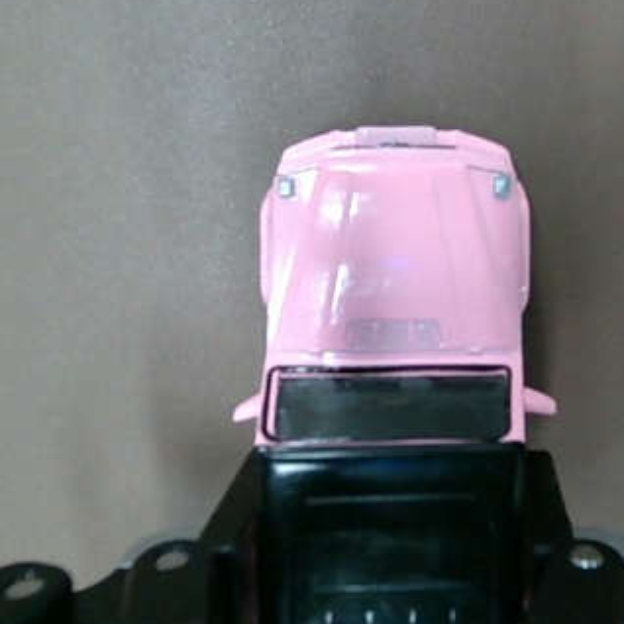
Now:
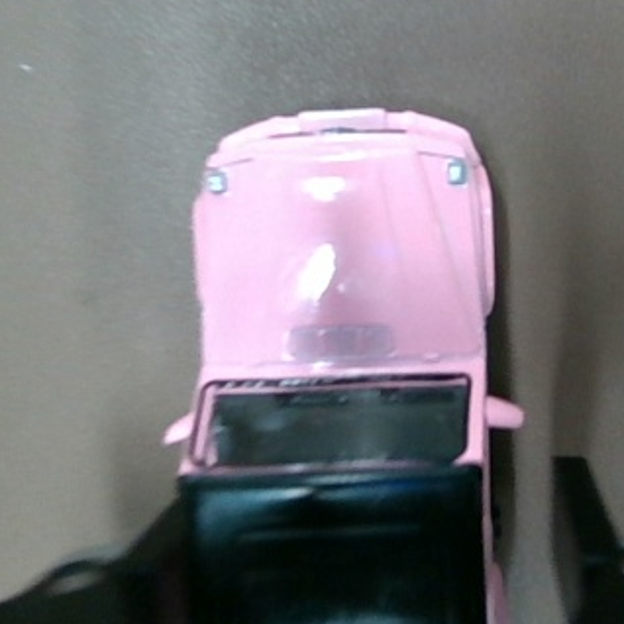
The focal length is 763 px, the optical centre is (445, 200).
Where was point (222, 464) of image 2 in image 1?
moved
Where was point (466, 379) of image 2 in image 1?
moved
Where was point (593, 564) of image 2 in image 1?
on the gripper
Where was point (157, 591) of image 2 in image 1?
on the gripper
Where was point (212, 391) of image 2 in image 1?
moved
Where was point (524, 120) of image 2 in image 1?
out of view
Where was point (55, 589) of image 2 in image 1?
on the gripper
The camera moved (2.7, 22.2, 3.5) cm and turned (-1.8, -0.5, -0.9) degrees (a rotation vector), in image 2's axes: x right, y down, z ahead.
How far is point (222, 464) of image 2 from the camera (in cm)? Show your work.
Match in image 1: it moved, so can't triangulate
Estimated depth ≈ 11.3 cm
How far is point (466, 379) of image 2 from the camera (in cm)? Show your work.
Match in image 1: it moved, so can't triangulate
Estimated depth ≈ 12.3 cm
